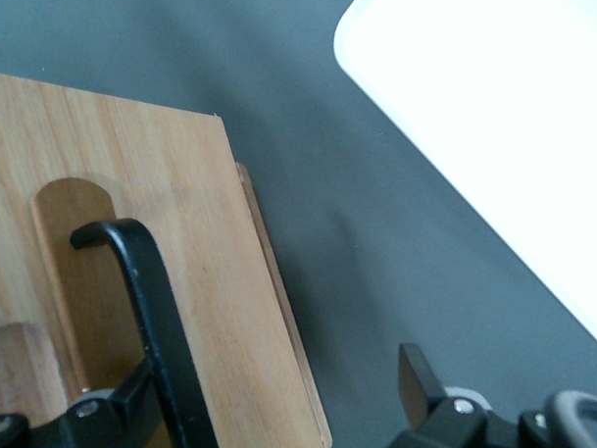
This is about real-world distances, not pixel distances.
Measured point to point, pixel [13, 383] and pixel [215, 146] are 16.6 centimeters apart.
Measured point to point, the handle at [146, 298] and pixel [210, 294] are 8.5 centimeters apart.
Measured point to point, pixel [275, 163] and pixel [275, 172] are 1.0 centimeters apart.
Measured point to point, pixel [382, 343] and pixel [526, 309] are 13.3 centimeters apart.
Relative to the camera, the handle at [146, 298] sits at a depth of 12.3 centimeters.
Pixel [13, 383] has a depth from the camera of 13.2 centimeters.
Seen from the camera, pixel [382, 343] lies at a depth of 37.2 centimeters.
